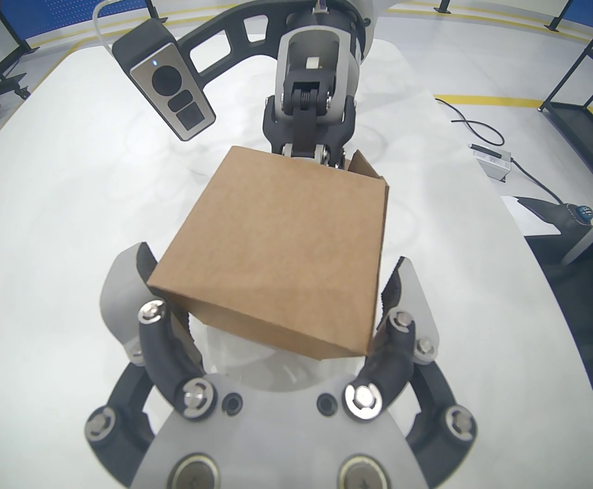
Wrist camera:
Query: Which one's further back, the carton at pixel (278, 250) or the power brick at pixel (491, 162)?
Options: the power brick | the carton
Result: the power brick
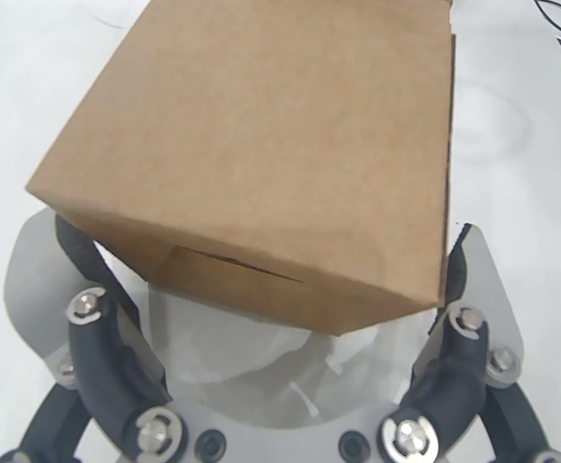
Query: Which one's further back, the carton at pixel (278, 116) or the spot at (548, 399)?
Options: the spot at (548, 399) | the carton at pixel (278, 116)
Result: the spot at (548, 399)
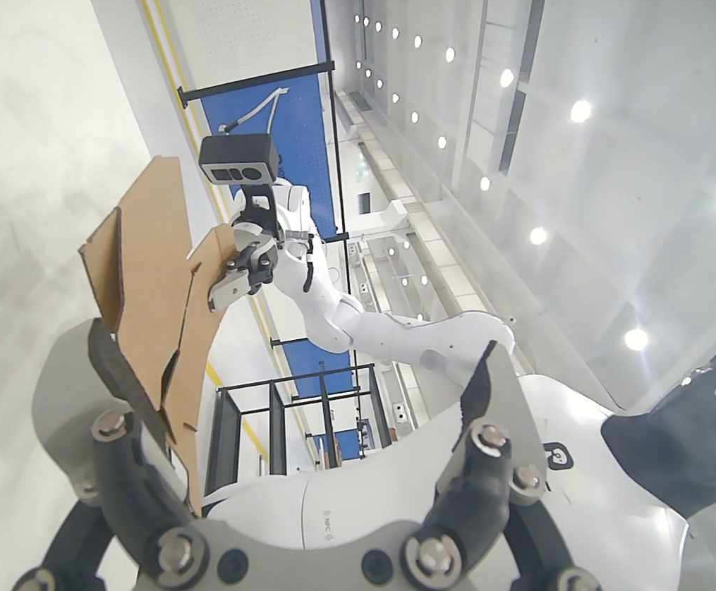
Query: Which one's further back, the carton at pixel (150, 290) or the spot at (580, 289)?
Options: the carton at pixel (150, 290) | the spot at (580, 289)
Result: the spot at (580, 289)
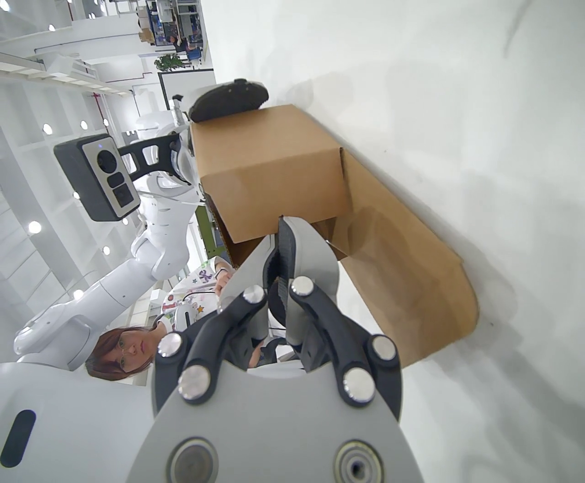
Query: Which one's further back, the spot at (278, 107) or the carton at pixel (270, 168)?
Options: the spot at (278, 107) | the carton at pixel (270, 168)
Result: the spot at (278, 107)
